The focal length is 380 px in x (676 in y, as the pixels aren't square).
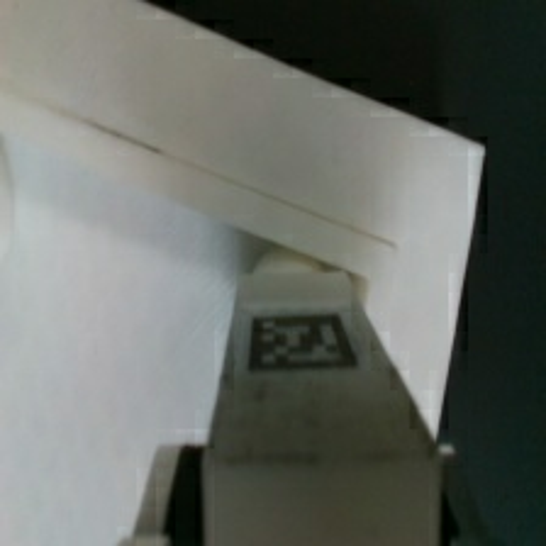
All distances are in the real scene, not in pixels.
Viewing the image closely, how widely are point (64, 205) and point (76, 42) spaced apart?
42 millimetres

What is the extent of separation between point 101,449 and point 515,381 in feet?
0.504

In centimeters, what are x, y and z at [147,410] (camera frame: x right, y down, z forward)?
(-4.7, 2.9, 14.1)

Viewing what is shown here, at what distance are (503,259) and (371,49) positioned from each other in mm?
63

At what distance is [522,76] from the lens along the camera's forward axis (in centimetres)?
13.0

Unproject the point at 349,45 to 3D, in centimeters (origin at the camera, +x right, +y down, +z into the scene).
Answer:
(2.4, -4.2, 12.8)

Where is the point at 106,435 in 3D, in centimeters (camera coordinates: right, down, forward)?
(-6.3, 3.5, 14.2)

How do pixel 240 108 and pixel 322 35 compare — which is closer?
pixel 240 108

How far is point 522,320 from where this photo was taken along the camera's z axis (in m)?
0.140

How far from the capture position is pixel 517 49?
12.9 cm

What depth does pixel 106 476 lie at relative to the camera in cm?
14.4

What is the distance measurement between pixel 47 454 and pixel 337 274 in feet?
0.377

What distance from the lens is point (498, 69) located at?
0.130m

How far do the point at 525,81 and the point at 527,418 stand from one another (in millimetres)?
69

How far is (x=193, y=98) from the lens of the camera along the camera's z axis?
10.4 cm

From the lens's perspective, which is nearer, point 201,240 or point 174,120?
point 174,120

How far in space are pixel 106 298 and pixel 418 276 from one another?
0.342 ft

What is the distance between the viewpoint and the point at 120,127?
105 mm

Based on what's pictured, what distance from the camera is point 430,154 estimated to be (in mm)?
107

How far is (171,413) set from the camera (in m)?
0.141

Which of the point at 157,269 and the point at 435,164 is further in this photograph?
the point at 157,269
